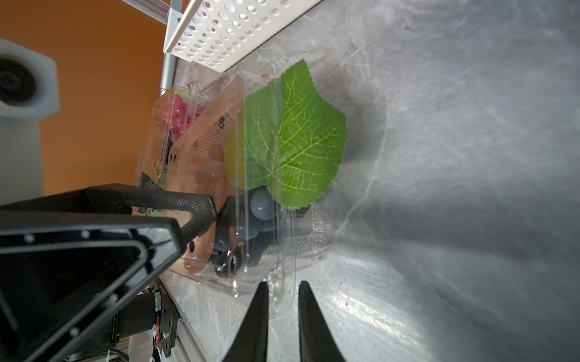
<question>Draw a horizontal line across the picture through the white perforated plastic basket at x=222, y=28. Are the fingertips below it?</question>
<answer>Yes.</answer>
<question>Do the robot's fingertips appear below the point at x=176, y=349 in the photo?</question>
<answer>No.</answer>
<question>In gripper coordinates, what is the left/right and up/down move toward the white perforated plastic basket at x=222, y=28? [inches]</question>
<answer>It's 2.7 in to the left and 4.9 in up in the gripper's frame.</answer>
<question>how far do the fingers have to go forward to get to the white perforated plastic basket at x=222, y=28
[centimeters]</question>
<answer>20.6 cm or so.</answer>
